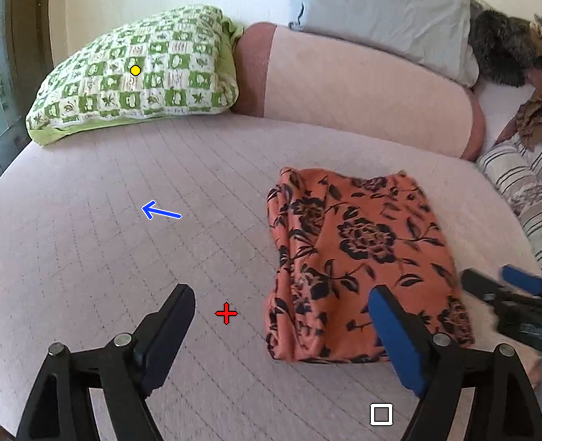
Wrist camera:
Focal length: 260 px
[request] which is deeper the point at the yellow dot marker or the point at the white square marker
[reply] The point at the yellow dot marker
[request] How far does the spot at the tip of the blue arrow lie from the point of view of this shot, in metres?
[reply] Approx. 0.347m
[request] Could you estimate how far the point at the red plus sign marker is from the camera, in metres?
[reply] Approx. 0.266m
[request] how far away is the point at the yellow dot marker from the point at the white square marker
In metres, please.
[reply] Approx. 0.708m
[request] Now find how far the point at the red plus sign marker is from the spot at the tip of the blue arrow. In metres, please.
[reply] Approx. 0.200m
